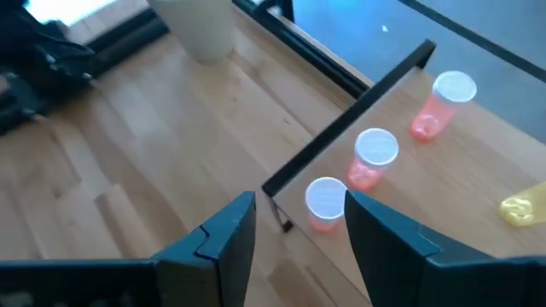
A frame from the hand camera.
Compared with the spot now at the image centre, does the yellow bottle at <522, 209> slip out of the picture later or earlier when the camera turns right?
Answer:
later
Suppose the white cap at <327, 188> was accidentally set down in the yellow bottle at <522, 209>'s spot. To return it, should it go left or right in this view?
Answer:
left
